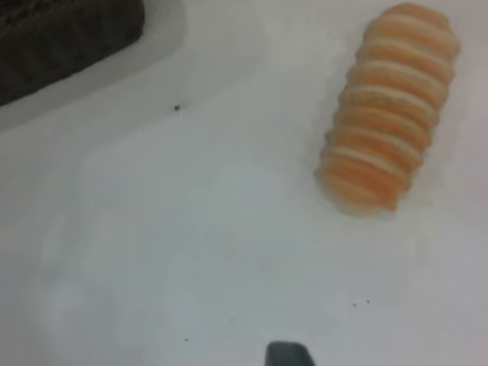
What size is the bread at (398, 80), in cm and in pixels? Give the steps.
Physical span ≈ 14.5 cm
Edge pixels: (353, 210), (425, 7)
Span in pixels = sqrt((425 - 353)^2 + (210 - 7)^2) = 215 px
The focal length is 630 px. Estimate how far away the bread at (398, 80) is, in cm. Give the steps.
Distance from the camera = focal length * physical span / span in pixels = 630 * 14.5 / 215 = 42.5 cm
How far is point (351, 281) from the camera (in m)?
0.410
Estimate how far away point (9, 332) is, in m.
0.441
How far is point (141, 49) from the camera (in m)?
0.492
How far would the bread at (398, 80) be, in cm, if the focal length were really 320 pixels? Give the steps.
Distance from the camera = focal length * physical span / span in pixels = 320 * 14.5 / 215 = 21.6 cm
